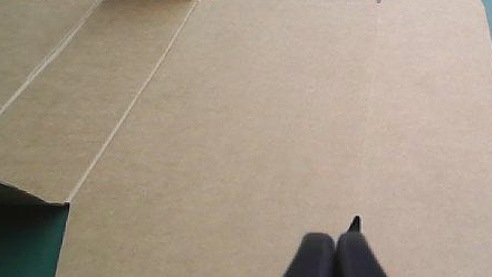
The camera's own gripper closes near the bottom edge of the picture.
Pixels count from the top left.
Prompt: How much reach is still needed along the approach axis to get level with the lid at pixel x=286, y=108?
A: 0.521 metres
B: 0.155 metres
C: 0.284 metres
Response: C

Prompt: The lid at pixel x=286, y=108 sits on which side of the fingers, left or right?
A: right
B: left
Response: B

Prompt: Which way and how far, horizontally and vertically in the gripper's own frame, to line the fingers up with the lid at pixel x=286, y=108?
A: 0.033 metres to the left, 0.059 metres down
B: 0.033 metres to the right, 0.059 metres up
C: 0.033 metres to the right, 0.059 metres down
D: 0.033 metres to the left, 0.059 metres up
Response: A

